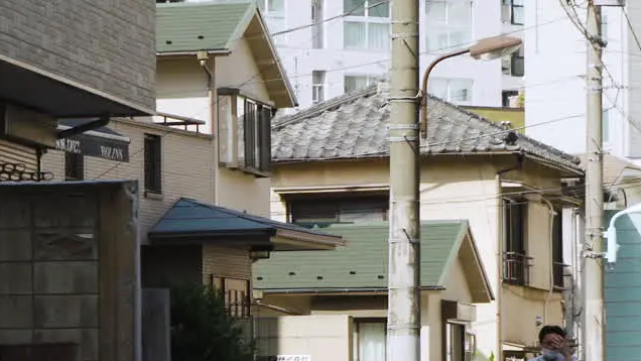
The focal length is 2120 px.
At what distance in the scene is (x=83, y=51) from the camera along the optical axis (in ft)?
66.8

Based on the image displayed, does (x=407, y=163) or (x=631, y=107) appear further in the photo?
(x=631, y=107)

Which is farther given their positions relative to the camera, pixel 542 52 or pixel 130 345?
pixel 542 52

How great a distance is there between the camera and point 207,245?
31.3m

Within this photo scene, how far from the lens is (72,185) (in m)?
17.5

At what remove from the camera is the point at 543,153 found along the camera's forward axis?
48.7 metres

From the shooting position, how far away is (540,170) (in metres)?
49.3

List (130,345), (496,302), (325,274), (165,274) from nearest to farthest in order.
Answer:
(130,345)
(165,274)
(325,274)
(496,302)

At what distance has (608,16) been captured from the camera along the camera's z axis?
246 feet

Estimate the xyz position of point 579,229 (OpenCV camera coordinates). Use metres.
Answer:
(6.57, 1.24, 54.26)

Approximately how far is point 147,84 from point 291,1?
57545 mm

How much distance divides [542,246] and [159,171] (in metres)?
20.2

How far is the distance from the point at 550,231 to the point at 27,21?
3368 cm

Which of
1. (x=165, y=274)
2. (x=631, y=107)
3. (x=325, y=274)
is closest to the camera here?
(x=165, y=274)

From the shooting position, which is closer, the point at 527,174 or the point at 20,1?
the point at 20,1

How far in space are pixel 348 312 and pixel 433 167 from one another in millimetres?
9074

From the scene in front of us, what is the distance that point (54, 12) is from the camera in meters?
19.7

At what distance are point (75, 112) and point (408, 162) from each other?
3914 millimetres

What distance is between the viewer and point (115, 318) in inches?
684

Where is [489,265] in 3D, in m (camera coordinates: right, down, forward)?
(3.81, 1.92, 48.07)

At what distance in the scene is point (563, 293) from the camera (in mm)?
53333

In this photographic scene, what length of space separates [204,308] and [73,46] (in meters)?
2.86

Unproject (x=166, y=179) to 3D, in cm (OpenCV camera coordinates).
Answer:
(-239, -1, 3294)
